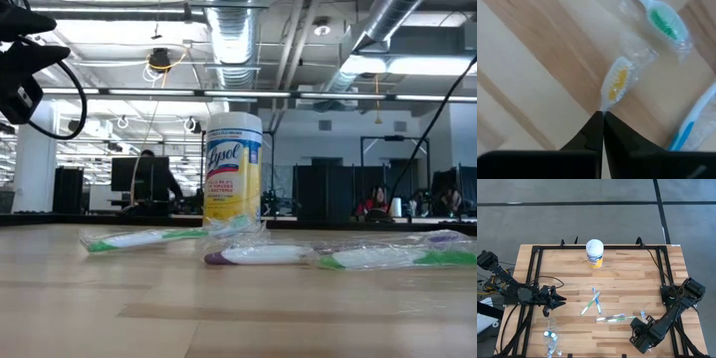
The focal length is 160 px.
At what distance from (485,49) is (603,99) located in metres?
0.088

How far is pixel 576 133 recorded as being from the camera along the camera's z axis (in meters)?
0.118

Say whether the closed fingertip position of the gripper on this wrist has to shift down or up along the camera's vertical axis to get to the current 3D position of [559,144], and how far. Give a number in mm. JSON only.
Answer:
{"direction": "down", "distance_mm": 22}

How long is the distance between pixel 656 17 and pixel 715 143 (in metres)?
0.102

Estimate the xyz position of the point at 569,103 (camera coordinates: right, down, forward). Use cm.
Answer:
(-1.9, 1.0, 11.5)

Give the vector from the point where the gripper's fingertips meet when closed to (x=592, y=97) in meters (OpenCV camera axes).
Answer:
(-0.007, -0.013, 0.005)

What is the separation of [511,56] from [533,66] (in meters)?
0.016

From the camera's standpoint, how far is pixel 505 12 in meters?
0.104

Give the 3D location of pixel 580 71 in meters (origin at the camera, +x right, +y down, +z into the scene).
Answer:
(-0.011, -0.013, 0.112)

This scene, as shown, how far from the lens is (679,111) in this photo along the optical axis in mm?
120

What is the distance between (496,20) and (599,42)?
7.1cm

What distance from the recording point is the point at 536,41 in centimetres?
10.7

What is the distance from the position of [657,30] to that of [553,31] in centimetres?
6.9

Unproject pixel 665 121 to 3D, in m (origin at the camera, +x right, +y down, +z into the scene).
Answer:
(0.050, 0.023, 0.120)

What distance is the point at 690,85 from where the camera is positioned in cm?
11.8

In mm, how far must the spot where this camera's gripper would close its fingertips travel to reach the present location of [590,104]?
13

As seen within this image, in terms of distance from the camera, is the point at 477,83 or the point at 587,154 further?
the point at 477,83

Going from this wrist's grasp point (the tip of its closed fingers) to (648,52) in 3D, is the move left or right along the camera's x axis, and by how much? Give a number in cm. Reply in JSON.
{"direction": "right", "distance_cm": 3.2}

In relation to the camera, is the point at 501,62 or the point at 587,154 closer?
the point at 587,154

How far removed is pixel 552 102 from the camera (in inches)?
4.47

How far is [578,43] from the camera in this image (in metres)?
0.109

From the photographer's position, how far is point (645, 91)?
116 mm

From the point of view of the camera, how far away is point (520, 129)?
115mm

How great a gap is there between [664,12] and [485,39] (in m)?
0.119

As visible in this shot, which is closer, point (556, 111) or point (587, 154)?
point (587, 154)
